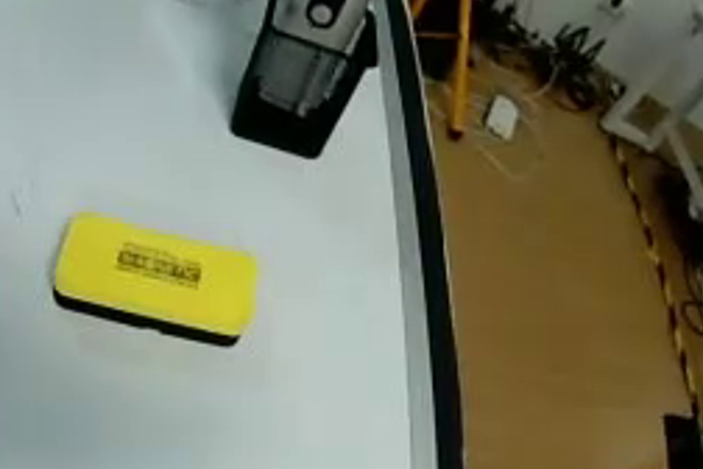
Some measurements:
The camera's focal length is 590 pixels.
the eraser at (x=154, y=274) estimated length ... 4 inches
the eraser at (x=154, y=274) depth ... 12 inches
